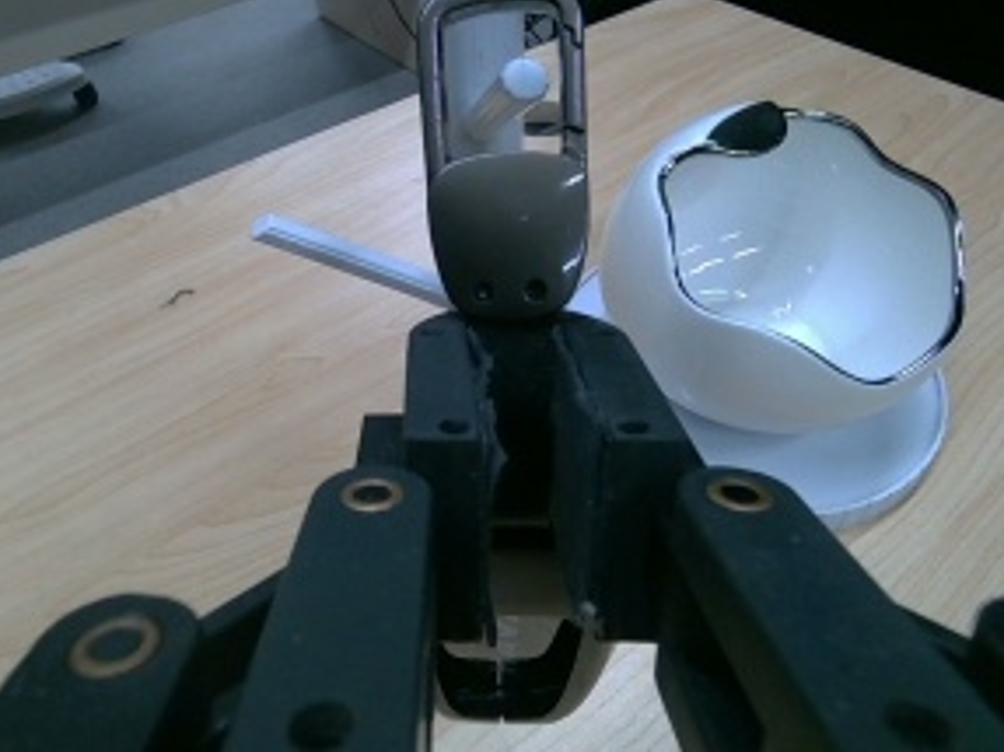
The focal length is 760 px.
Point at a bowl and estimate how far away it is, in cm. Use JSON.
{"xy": [781, 257], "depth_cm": 34.0}
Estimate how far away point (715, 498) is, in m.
0.071
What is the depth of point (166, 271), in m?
0.422
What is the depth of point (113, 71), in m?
1.887
